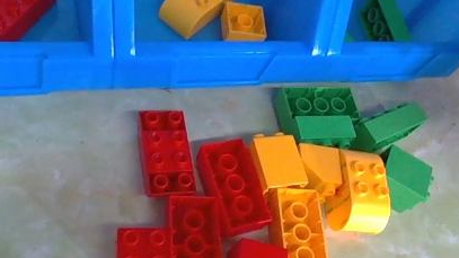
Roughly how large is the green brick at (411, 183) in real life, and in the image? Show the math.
True span ≈ 4.2 cm
Edge pixels: (406, 152), (415, 206)
Apparent span = √((415 - 406)² + (206 - 152)²) = 55 px
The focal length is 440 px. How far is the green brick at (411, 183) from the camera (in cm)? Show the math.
Depth = focal length · true span / apparent span = 440 · 4.2 / 55 = 33.6 cm
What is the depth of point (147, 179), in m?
0.29
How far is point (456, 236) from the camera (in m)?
0.37
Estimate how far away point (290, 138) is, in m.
0.32
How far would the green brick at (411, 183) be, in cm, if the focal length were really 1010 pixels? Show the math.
Depth = focal length · true span / apparent span = 1010 · 4.2 / 55 = 77.1 cm
